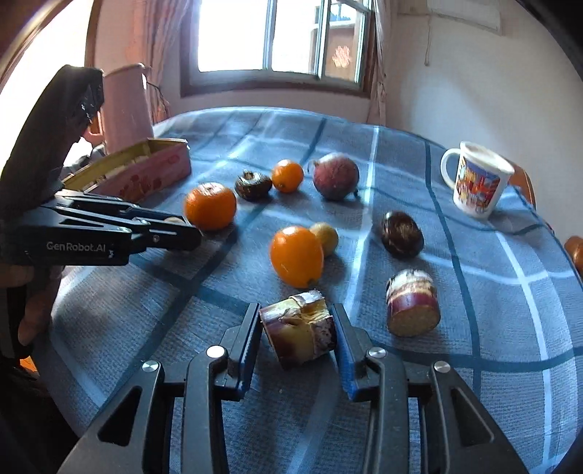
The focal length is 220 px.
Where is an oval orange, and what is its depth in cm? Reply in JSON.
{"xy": [297, 255], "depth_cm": 13.4}
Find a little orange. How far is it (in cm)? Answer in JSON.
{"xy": [288, 175], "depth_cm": 23.2}
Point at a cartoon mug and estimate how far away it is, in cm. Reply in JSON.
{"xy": [477, 178], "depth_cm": 22.2}
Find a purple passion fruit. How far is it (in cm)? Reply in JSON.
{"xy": [335, 176], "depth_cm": 21.4}
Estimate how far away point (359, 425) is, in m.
0.083
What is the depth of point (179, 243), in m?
0.138
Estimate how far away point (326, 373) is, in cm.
10.4
